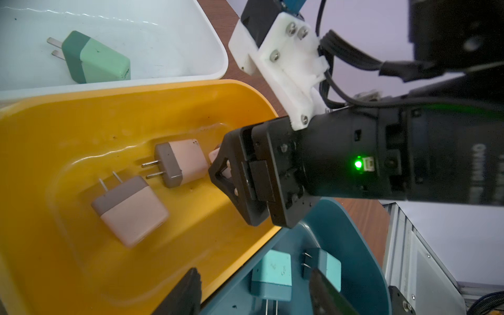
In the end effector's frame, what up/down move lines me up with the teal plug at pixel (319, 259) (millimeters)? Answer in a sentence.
For the arm to point straight at the teal plug at pixel (319, 259), its up/down shift in gripper coordinates is 110 mm down.
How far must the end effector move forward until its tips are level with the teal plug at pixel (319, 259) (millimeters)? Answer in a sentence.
Moving straight along its axis, the tool tip reaches the level of the teal plug at pixel (319, 259) after 94 mm.
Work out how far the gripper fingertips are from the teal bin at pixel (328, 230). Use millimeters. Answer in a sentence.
The teal bin at pixel (328, 230) is located 191 mm from the end effector's fingertips.
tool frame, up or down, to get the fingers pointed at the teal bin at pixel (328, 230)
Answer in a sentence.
In gripper coordinates, the vertical direction toward the teal bin at pixel (328, 230) is down.
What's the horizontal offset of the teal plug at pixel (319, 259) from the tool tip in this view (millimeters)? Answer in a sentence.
Taken left-right from the claw, the teal plug at pixel (319, 259) is located 86 mm to the right.
